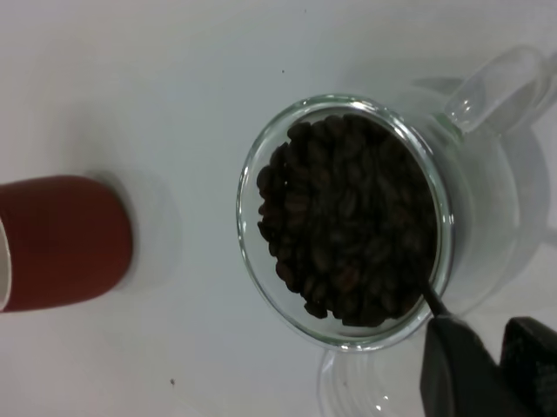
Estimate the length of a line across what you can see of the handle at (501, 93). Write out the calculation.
Physical size ~ 2.6 cm
Endpoints: (480, 69), (523, 118)
Apparent size = sqrt((523 - 480)**2 + (118 - 69)**2) = 65 px
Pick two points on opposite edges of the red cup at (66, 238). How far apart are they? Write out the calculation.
Physical size ~ 9.0 cm
Endpoints: (66, 176), (66, 304)
Apparent size = 304 - 176 = 128 px
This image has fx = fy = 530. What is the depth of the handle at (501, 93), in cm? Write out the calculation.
Distance = focal length * physical size / apparent size = 530 * 2.6 / 65 = 21.2 cm
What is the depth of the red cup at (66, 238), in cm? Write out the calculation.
Distance = focal length * physical size / apparent size = 530 * 9.0 / 128 = 37.3 cm
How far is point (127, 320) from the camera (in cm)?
40.5
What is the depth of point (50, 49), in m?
0.43
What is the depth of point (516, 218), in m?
0.21
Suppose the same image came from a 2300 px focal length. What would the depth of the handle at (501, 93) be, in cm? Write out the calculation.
Distance = focal length * physical size / apparent size = 2300 * 2.6 / 65 = 92.0 cm
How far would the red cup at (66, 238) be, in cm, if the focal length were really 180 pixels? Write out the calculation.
Distance = focal length * physical size / apparent size = 180 * 9.0 / 128 = 12.7 cm
